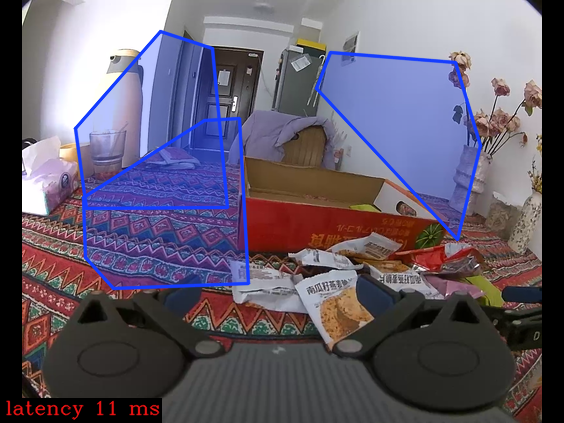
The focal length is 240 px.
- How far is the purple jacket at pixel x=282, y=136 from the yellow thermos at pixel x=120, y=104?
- 868mm
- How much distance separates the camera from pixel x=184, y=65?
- 3198mm
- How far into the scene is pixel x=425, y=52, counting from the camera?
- 975mm
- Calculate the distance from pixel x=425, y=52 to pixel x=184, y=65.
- 3618mm
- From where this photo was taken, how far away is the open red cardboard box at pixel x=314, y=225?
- 286mm
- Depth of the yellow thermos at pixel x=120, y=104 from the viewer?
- 449mm
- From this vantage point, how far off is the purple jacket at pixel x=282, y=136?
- 1204mm
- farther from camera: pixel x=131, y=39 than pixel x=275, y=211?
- yes
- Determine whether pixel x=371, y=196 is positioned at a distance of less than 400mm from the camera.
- no
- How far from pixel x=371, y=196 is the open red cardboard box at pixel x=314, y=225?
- 309mm
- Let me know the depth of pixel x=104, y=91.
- 419mm
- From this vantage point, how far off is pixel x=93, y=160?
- 384mm
